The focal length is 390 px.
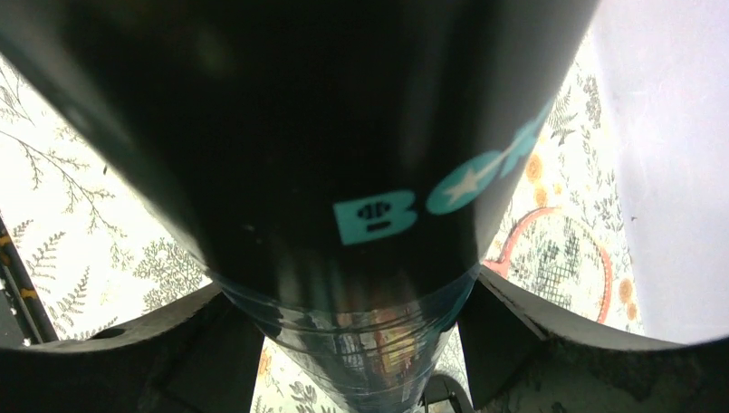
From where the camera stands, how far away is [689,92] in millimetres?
515

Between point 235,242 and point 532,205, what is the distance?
51.1 centimetres

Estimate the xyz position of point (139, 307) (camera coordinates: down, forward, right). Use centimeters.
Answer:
(7.7, 29.6, -17.3)

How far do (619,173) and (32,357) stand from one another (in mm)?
725

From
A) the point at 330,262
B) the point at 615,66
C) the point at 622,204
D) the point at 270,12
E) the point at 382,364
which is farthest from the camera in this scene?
the point at 622,204

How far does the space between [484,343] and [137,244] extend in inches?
11.10

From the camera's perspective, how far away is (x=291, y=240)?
0.205 feet

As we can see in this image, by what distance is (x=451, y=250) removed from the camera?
0.074 meters

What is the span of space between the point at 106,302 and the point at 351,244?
29.8 centimetres

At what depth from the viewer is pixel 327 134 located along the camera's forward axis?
5.0 cm

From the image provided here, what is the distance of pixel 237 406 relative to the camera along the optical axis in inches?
4.03

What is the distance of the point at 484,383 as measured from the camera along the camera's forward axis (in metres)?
0.103

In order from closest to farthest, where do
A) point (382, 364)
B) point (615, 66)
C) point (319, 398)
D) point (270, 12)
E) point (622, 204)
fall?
point (270, 12), point (382, 364), point (319, 398), point (615, 66), point (622, 204)

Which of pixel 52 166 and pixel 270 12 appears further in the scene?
pixel 52 166

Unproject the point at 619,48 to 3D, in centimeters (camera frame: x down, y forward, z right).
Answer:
(-22.9, 56.7, 37.0)

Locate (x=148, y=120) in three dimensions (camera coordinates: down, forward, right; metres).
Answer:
(-0.010, 0.046, -0.025)

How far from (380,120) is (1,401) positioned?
0.170ft

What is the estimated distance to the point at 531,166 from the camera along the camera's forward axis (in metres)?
0.512

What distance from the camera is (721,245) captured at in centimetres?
54.1

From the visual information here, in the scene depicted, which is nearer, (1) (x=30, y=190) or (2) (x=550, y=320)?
(2) (x=550, y=320)

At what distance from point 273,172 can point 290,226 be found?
11 millimetres

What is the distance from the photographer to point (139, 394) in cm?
5.9
